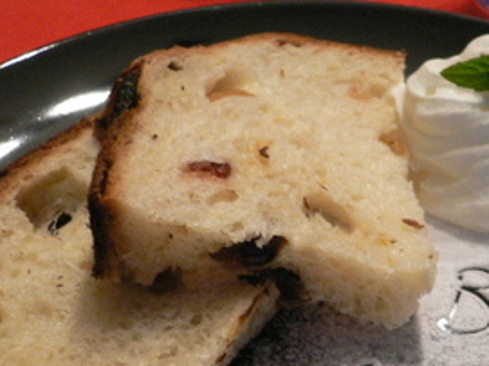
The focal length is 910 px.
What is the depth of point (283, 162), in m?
0.237
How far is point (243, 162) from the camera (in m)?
0.237
